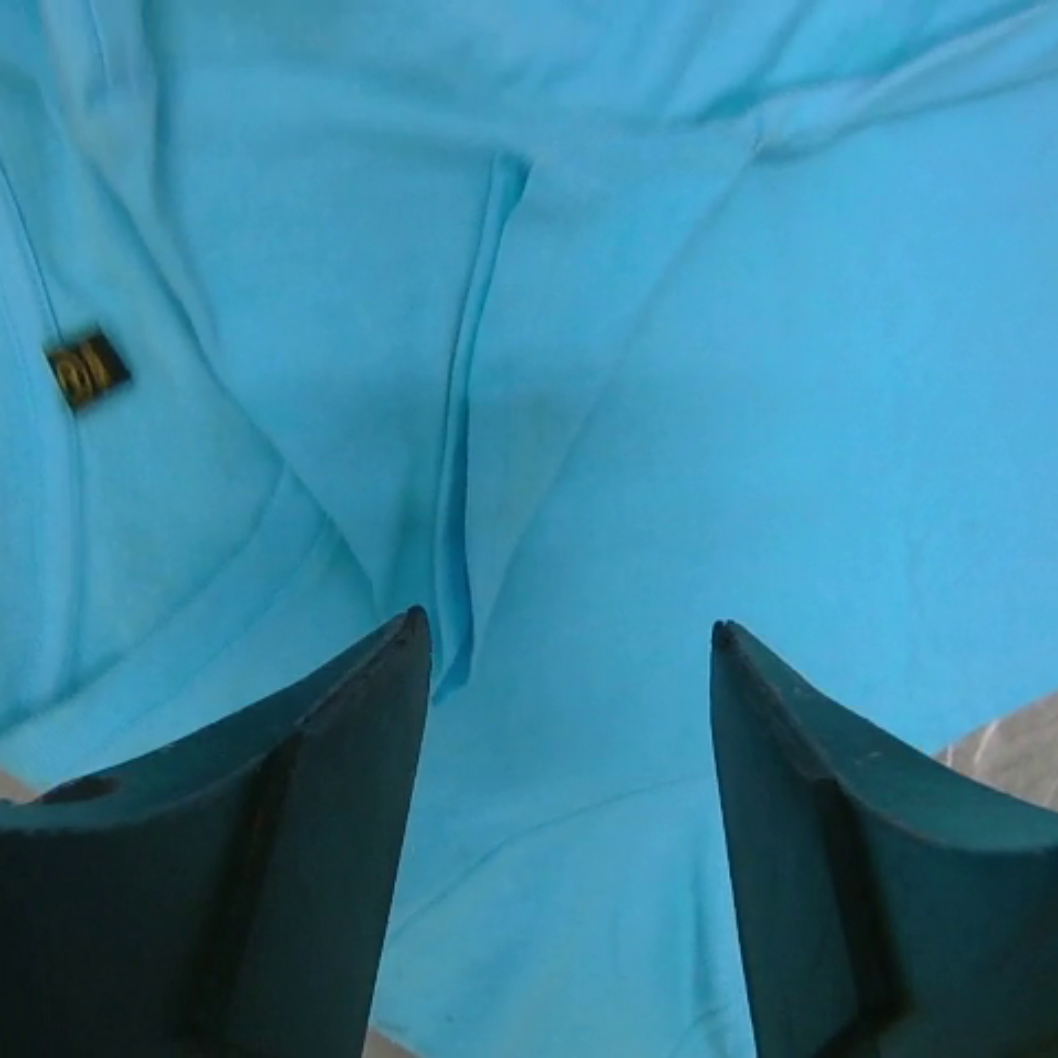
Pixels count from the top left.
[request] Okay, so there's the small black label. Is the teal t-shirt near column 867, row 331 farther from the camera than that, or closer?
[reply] farther
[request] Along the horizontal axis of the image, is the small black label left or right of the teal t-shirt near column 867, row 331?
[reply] left
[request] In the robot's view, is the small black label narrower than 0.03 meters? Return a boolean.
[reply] true
